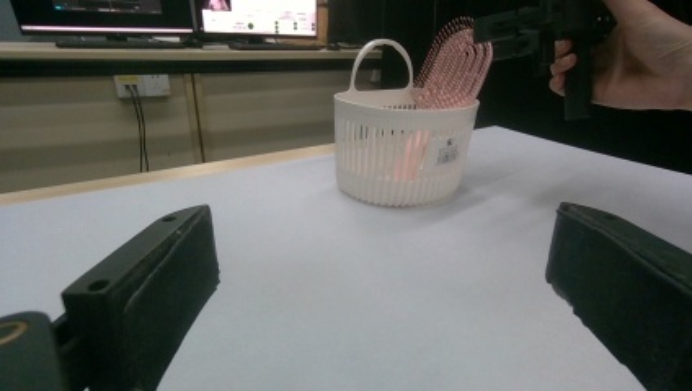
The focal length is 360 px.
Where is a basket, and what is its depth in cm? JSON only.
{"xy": [400, 142], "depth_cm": 32.7}
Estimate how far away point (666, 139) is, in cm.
75.9
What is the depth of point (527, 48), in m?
0.347
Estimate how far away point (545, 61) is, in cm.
35.7
